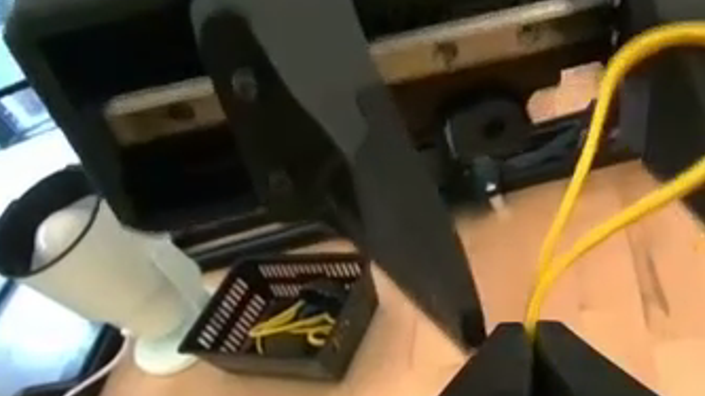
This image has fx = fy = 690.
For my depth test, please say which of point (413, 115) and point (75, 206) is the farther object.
point (75, 206)
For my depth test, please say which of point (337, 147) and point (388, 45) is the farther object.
point (388, 45)
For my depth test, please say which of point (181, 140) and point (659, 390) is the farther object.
point (659, 390)
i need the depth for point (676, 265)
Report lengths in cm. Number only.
49.3
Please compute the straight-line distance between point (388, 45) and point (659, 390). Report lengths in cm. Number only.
36.7
